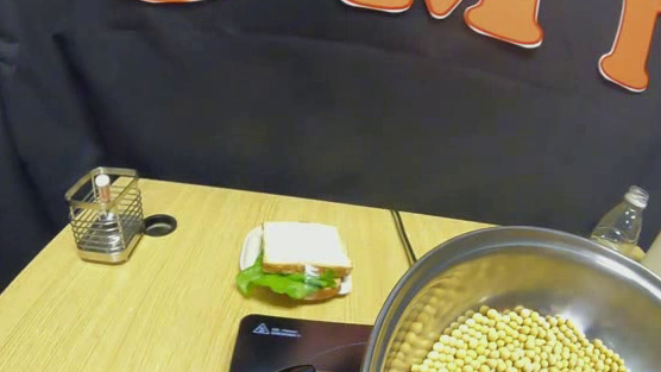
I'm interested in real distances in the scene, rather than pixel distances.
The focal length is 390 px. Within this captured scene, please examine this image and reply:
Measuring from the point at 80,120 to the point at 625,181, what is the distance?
117.8cm

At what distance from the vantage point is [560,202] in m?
0.720

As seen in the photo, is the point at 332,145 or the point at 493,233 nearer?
the point at 493,233

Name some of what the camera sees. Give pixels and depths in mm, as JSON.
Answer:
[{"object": "induction cooktop", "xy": [295, 347], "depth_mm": 305}]

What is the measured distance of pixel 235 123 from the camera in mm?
665

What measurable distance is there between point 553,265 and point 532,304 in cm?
3.3

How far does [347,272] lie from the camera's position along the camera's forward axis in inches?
17.31

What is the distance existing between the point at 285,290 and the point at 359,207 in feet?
1.035

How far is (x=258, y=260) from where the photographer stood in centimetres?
44.1

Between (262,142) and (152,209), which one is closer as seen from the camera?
(152,209)

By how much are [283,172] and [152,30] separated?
39.2 centimetres

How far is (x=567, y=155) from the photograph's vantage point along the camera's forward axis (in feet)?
2.175

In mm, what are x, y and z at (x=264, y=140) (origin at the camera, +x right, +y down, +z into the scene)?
(-119, -95, 685)

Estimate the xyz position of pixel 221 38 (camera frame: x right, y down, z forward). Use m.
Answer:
(-0.176, -0.286, 0.579)

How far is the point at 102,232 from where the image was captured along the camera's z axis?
403mm

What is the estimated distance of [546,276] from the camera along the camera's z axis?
217 mm

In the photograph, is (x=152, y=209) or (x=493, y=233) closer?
(x=493, y=233)

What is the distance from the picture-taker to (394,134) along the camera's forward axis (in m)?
0.673
